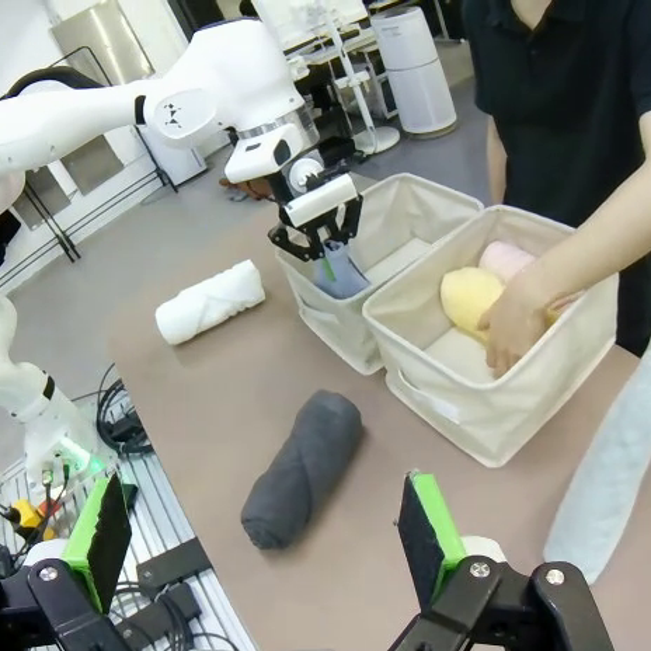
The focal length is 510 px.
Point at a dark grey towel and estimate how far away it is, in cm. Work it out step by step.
Position in the image: (302, 470)
Opposite edges: (257, 547), (349, 400)
Apparent size = √((349 − 257)² + (547 − 400)²) = 173 px
Real size ≈ 21.2 cm
Distance = focal length × real size ÷ apparent size = 510 × 21.2 ÷ 173 = 62.5 cm
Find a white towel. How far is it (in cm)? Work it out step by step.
Position in the image: (212, 300)
Opposite edges: (158, 329), (260, 278)
Apparent size = √((260 − 158)² + (329 − 278)²) = 114 px
Real size ≈ 21.1 cm
Distance = focal length × real size ÷ apparent size = 510 × 21.1 ÷ 114 = 94.4 cm
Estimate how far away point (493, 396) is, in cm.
46.6
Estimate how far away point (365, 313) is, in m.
0.609
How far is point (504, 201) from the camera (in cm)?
85.2
